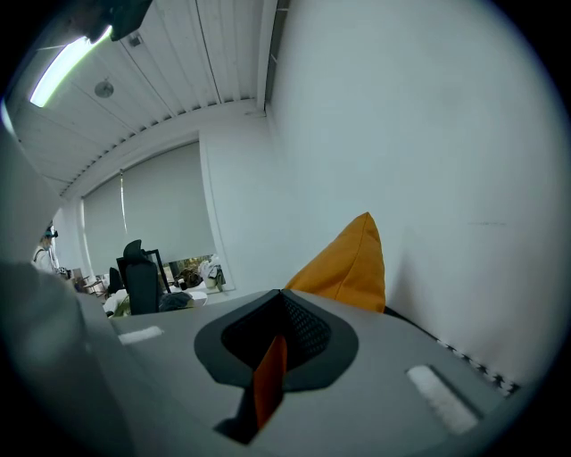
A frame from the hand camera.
Prompt: Which lies at a shorter distance from the camera: the lowered blind seen at 164,206 or the spot at pixel 397,143? Tell me briefly.
Response: The closer one is the spot at pixel 397,143.

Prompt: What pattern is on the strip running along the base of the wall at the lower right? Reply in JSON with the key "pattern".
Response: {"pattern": "black and white checks"}

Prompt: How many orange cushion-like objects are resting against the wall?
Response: There is one orange cushion-like object against the wall.

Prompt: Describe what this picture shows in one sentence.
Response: A fisheye view from a gripper shows a grey surface with an orange cushion-like object against a white wall, and a room with an office chair, covered windows and a person in the background.

